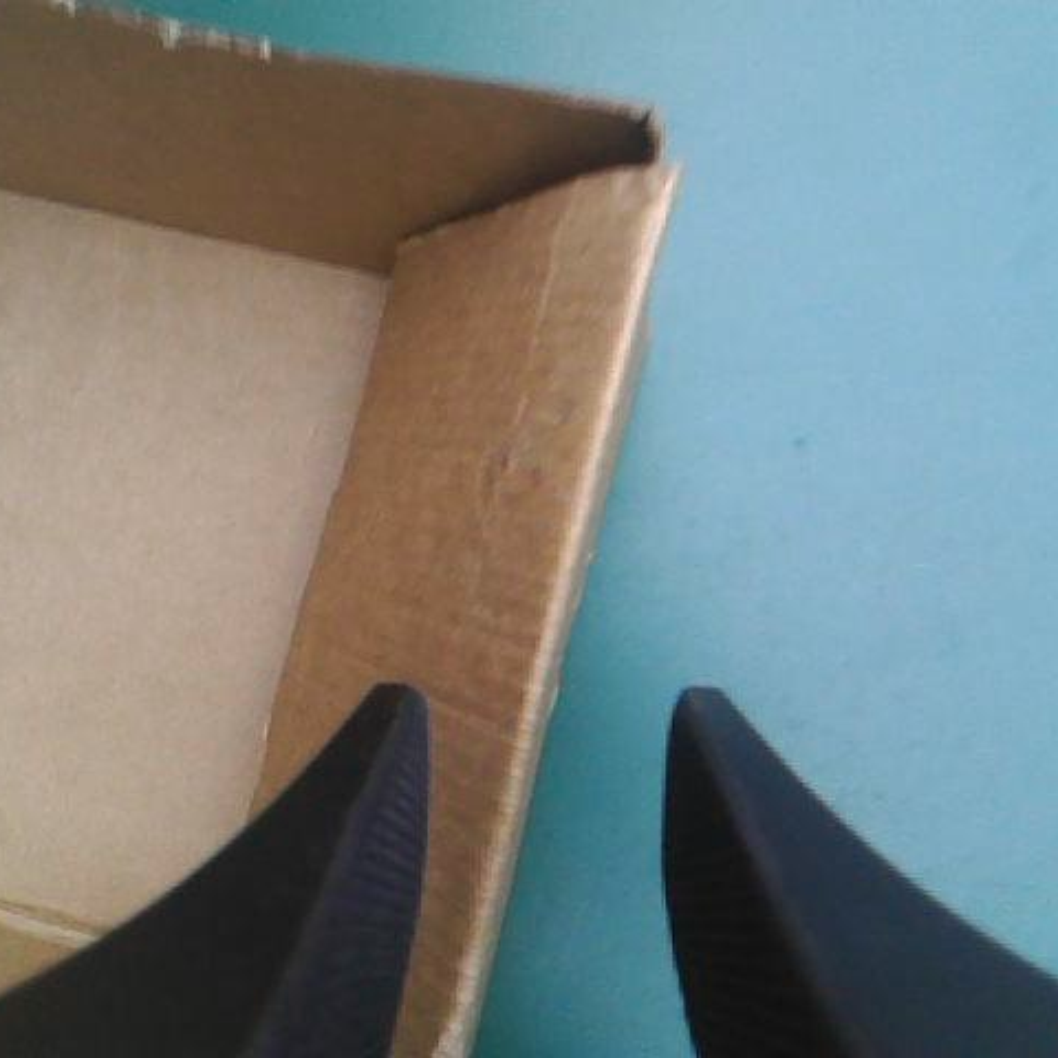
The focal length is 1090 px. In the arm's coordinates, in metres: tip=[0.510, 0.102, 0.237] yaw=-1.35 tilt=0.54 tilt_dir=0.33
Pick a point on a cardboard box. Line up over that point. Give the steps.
Cardboard box: at (230, 336)
Spot straight below the gripper: (575, 711)
Error right in the picture ≈ -0.089 m
Error up in the picture ≈ 0.094 m
Picture right, in the arm's axes = (cos(yaw), sin(yaw)) = (cos(-1.35), sin(-1.35)) = (0.219, -0.976)
Picture up, in the arm's axes = (-sin(yaw), cos(yaw)) = (0.976, 0.219)
Move = error right * picture right + error up * picture up = -0.089 * (0.219, -0.976) + 0.094 * (0.976, 0.219) = (0.072, 0.107) m
Goal = tip + move = (0.510, 0.102) + (0.072, 0.107) = (0.582, 0.209) m
Length of the move = sqrt(0.072^2 + 0.107^2) = 0.129 m
Already lined up (within 0.02 m)? 0.129 >= 0.02, so no
